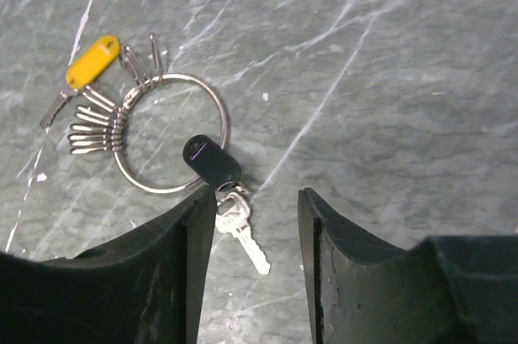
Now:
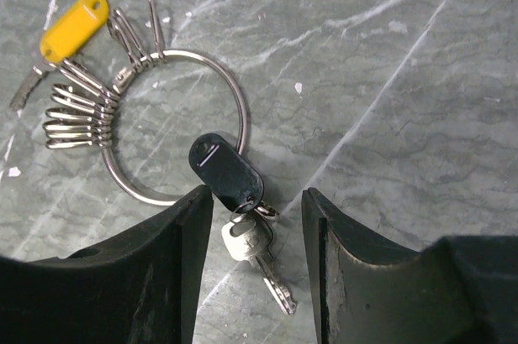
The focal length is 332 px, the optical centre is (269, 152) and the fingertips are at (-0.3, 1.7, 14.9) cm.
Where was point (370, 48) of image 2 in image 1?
[317, 64]
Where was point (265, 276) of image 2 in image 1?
[245, 245]
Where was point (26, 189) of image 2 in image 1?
[51, 190]
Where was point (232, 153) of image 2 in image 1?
[216, 149]
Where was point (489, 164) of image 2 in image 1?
[409, 144]
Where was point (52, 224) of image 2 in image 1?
[72, 217]
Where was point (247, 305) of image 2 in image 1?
[231, 270]
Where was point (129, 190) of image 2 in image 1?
[136, 184]
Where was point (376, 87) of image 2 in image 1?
[323, 93]
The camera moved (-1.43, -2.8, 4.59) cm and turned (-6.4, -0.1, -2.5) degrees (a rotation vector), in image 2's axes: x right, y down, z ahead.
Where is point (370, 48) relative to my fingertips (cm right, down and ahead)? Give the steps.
In image 1: (317, 64)
Lens distortion: small
Without the rotation = (317, 64) rotated by (6.4, 0.1, 2.5) degrees = (324, 25)
Parallax in x = 324 - 370 = -46 px
Pixels from centre = 324 - 269 = 55 px
Depth = (focal length * move right - pixels from centre * move ahead) / parallax = (332 * (-1.43) - 55 * 4.59) / (-46) = (-474.76 - 252.45) / (-46) = -727.21 / (-46) = 15.8 cm
Right of the camera = (x - centre x) * depth / focal length = (370 - 269) * 15.8 / 332 = 4.8 cm
Down from the camera = (y - centre y) * depth / focal length = (48 - 152) * 15.8 / 332 = -4.9 cm
From the fingertips = (right, down, depth) - fingertips = (4.8, -4.9, 15.8) - (-0.3, 1.7, 14.9) = (5.1, -6.6, 0.9) cm
Between the fingers? no
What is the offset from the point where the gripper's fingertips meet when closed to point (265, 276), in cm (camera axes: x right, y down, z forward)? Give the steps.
In image 1: (245, 245)
Lens distortion: small
Without the rotation = (245, 245) rotated by (6.4, 0.1, 2.5) degrees = (243, 205)
Parallax in y = 205 - 276 = -71 px
Pixels from centre = 205 - 152 = 53 px
Depth = (focal length * move down - pixels from centre * move ahead) / parallax = (332 * (-2.8) - 53 * 4.59) / (-71) = (-929.6 - 243.27) / (-71) = -1172.87 / (-71) = 16.5 cm
Right of the camera = (x - centre x) * depth / focal length = (265 - 269) * 16.5 / 332 = -0.2 cm
Down from the camera = (y - centre y) * depth / focal length = (276 - 152) * 16.5 / 332 = 6.2 cm
From the fingertips = (right, down, depth) - fingertips = (-0.2, 6.2, 16.5) - (-0.3, 1.7, 14.9) = (0.1, 4.5, 1.6) cm
Between the fingers? no
